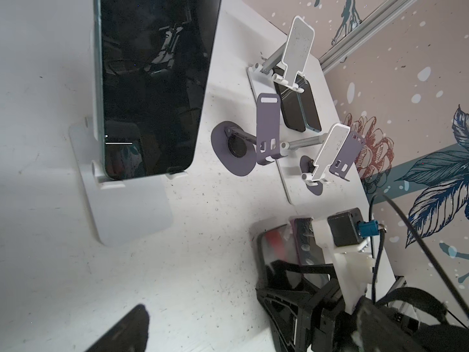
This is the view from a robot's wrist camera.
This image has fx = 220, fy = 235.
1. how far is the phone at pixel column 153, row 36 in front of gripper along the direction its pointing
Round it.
9 cm.
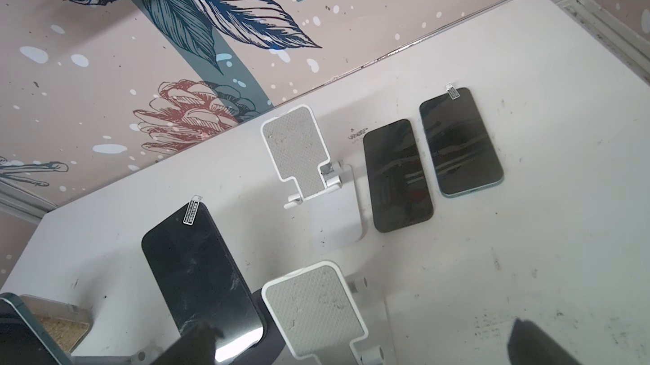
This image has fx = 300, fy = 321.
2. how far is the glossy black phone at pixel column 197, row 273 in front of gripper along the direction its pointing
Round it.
16 cm.
